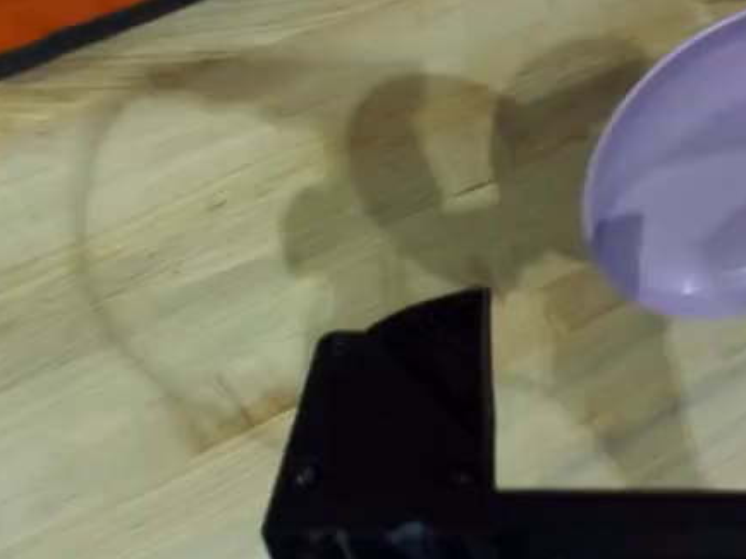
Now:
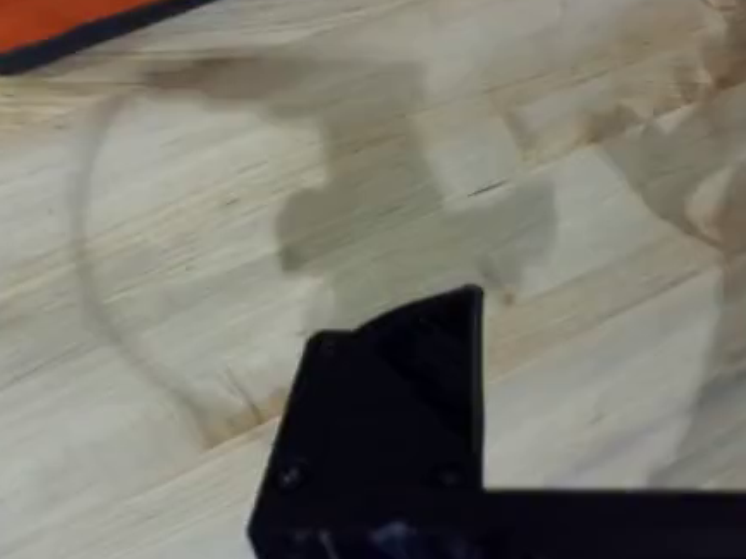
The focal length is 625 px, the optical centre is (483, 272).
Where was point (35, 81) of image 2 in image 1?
[13, 88]
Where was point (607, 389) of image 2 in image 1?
[600, 386]
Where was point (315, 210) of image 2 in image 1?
[302, 212]
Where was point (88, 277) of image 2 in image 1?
[74, 284]
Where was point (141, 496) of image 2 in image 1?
[133, 501]
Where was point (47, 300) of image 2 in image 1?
[33, 307]
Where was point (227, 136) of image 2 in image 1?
[212, 139]
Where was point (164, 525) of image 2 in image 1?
[156, 530]
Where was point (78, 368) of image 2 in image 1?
[66, 375]
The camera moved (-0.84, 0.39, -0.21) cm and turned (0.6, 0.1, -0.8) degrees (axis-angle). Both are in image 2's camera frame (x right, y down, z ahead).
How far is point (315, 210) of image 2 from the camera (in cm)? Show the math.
In image 1: (302, 212)
Lens distortion: small
With the camera's turn undone = (302, 212) rotated by (-0.6, -0.1, 0.8) degrees = (302, 216)
Parallax in x = 302 - 315 = -13 px
Pixels from centre = 302 - 483 = -181 px
Depth = (focal length * move right - pixels from centre * move ahead) / parallax = (625 * (-0.84) - (-181) * (-0.21)) / (-13) = (-525 - 38.01) / (-13) = -563.01 / (-13) = 43.3 cm
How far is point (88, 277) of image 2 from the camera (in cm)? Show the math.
In image 1: (74, 284)
Lens distortion: small
With the camera's turn undone = (74, 284) rotated by (-0.6, -0.1, 0.8) degrees = (72, 285)
Parallax in x = 72 - 88 = -16 px
Pixels from centre = 72 - 483 = -411 px
Depth = (focal length * move right - pixels from centre * move ahead) / parallax = (625 * (-0.84) - (-411) * (-0.21)) / (-16) = (-525 - 86.31) / (-16) = -611.31 / (-16) = 38.2 cm
